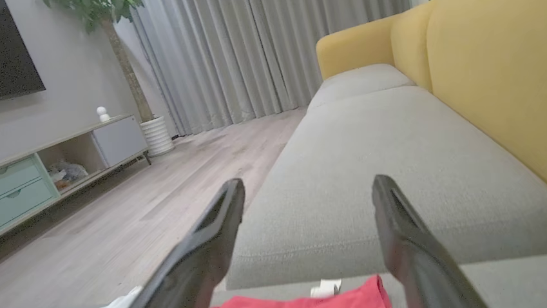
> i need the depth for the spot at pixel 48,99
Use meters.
2.62 meters.
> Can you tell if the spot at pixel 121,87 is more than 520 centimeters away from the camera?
Nope.
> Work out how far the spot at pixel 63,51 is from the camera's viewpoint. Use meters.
2.83 meters.
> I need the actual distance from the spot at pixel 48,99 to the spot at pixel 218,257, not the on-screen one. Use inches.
122 inches.
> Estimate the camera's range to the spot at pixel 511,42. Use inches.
22 inches.
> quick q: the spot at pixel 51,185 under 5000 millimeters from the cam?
Yep.
